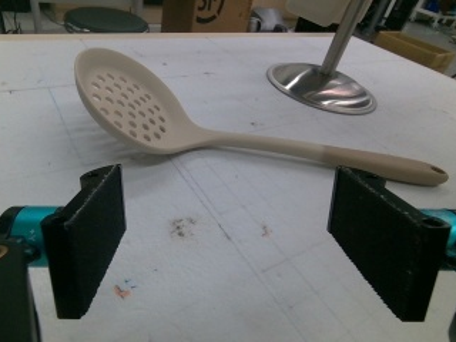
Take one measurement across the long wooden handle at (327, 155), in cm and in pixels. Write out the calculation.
Physical size: about 21.3 cm
Edges: (208, 132), (447, 178)
Size in the image = sqrt((447 - 208)^2 + (178 - 132)^2) = 243 px
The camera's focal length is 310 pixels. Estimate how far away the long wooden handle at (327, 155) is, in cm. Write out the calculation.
Distance = focal length * physical size / size in the image = 310 * 21.3 / 243 = 27.2 cm
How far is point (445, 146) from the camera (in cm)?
34.8
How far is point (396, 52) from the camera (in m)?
1.95
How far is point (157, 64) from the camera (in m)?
0.39
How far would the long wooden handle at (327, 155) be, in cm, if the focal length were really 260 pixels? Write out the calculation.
Distance = focal length * physical size / size in the image = 260 * 21.3 / 243 = 22.8 cm
